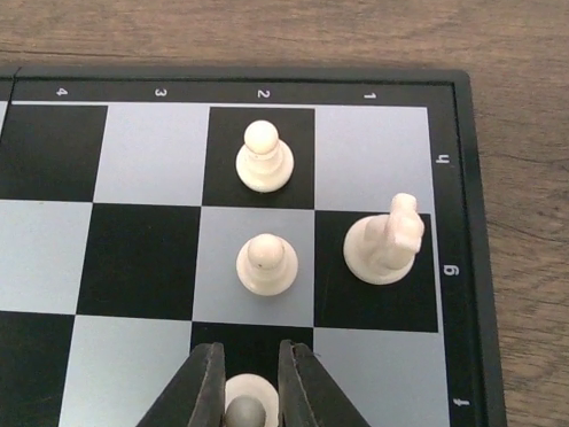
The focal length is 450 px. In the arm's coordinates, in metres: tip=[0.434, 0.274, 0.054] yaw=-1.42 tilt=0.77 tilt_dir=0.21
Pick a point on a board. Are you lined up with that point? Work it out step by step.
Board: at (68, 216)
Going straight down, the gripper lands at: (254, 370)
Error right in the image: about -0.054 m
Error up in the image: about 0.041 m
Image right, in the arm's axes = (cos(yaw), sin(yaw)) = (cos(-1.42), sin(-1.42)) = (0.150, -0.989)
Image up, in the arm's axes = (-sin(yaw), cos(yaw)) = (0.989, 0.150)
Move = error right * image right + error up * image up = -0.054 * (0.150, -0.989) + 0.041 * (0.989, 0.150) = (0.032, 0.060) m
New position = tip + move = (0.434, 0.274) + (0.032, 0.060) = (0.466, 0.334) m
Length of the move = sqrt(0.032^2 + 0.060^2) = 0.068 m
Lined up (within 0.02 m)? 0.068 >= 0.02, so no
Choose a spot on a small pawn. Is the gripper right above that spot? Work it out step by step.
Small pawn: at (264, 161)
Going straight down, the gripper lands at: (254, 370)
Error right in the image: about 0.003 m
Error up in the image: about 0.052 m
Image right, in the arm's axes = (cos(yaw), sin(yaw)) = (cos(-1.42), sin(-1.42)) = (0.150, -0.989)
Image up, in the arm's axes = (-sin(yaw), cos(yaw)) = (0.989, 0.150)
Move = error right * image right + error up * image up = 0.003 * (0.150, -0.989) + 0.052 * (0.989, 0.150) = (0.052, 0.005) m
New position = tip + move = (0.434, 0.274) + (0.052, 0.005) = (0.486, 0.279) m
Length of the move = sqrt(0.052^2 + 0.005^2) = 0.052 m
Lined up (within 0.02 m)? 0.052 >= 0.02, so no
